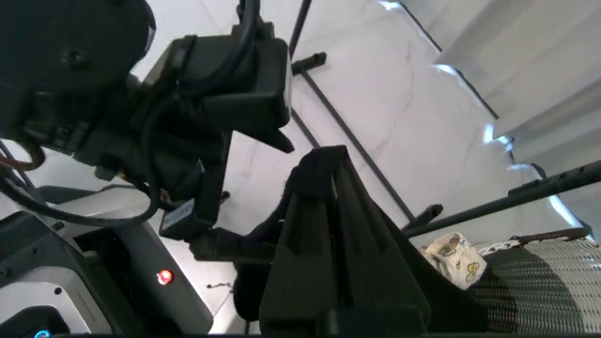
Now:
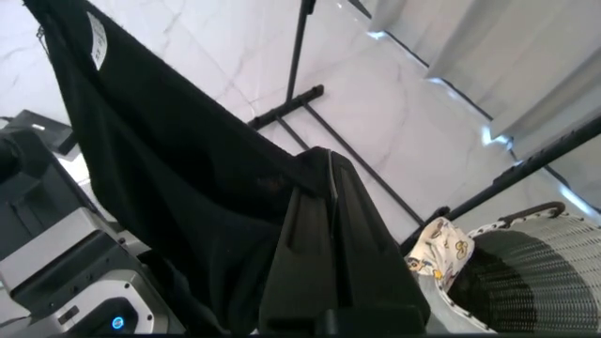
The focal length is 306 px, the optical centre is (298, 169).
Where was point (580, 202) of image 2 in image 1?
[567, 213]
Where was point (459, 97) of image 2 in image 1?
[467, 88]
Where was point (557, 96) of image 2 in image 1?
[573, 102]
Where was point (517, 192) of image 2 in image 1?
hidden
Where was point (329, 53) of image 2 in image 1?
[336, 18]
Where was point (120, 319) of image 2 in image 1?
[45, 333]
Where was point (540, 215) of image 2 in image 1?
[558, 238]
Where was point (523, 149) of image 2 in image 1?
[524, 154]
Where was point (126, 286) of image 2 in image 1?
[56, 292]
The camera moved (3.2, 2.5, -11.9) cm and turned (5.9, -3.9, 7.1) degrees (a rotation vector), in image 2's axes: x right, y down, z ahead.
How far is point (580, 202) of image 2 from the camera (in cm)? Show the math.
Match in image 1: (567, 213)
Lens distortion: small
Without the rotation = (567, 213) rotated by (-5.9, 3.9, -7.1) degrees = (617, 212)
Parallax in x = 617 - 580 = 37 px
Pixels from centre = 617 - 298 = 319 px
Depth = (focal length · move right - pixels from centre · move ahead) / parallax = (306 · 3.2 - 319 · (-11.9)) / 37 = (979.2 - (-3796.1)) / 37 = 4775.3 / 37 = 129.1 cm
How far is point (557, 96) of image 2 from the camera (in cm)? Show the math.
Match in image 1: (573, 102)
Lens distortion: small
Without the rotation = (573, 102) rotated by (-5.9, 3.9, -7.1) degrees = (597, 95)
Parallax in x = 597 - 557 = 40 px
Pixels from centre = 597 - 298 = 299 px
Depth = (focal length · move right - pixels from centre · move ahead) / parallax = (306 · 3.2 - 299 · (-11.9)) / 40 = (979.2 - (-3558.1)) / 40 = 4537.3 / 40 = 113.4 cm
